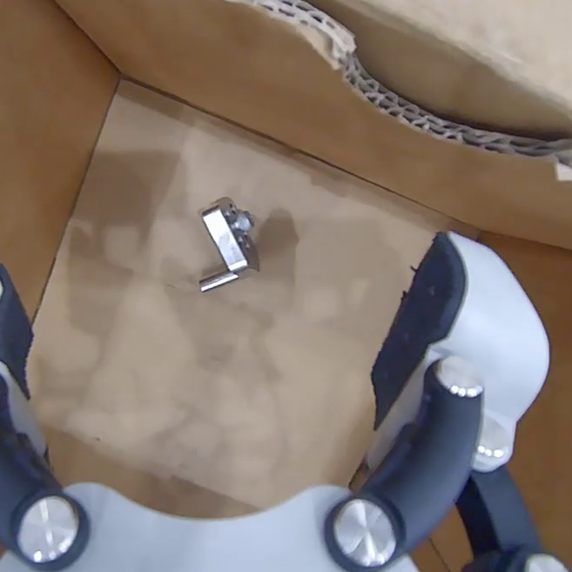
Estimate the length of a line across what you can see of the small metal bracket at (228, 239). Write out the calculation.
Physical size ≈ 4.5 cm
Edges: (228, 198), (228, 283)
Size in the image = 283 - 198 = 85 px
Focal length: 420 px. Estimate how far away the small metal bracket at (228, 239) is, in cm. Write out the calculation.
Distance = focal length · physical size / size in the image = 420 · 4.5 / 85 = 22.2 cm
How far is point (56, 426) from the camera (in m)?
0.253
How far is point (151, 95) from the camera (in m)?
0.219
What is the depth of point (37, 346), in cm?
24.5
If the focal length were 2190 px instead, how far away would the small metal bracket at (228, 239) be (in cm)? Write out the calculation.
Distance = focal length · physical size / size in the image = 2190 · 4.5 / 85 = 115.9 cm
